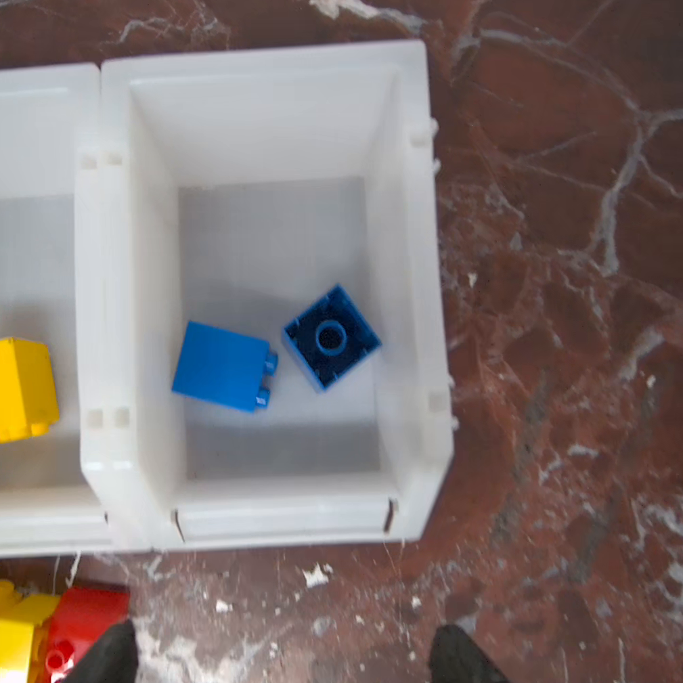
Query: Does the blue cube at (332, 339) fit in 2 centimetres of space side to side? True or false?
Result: False.
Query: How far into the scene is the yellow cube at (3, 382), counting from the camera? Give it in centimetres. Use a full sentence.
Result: Measured from the camera, the yellow cube at (3, 382) is 20.9 centimetres away.
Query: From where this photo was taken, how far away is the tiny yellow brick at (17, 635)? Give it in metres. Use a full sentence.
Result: The distance between the lens and the tiny yellow brick at (17, 635) is 0.208 metres.
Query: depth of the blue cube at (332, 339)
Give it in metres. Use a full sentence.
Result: The blue cube at (332, 339) appears at a camera distance of 0.204 metres.
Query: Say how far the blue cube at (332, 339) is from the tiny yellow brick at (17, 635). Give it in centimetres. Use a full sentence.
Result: The actual distance between the blue cube at (332, 339) and the tiny yellow brick at (17, 635) is close to 19.0 centimetres.
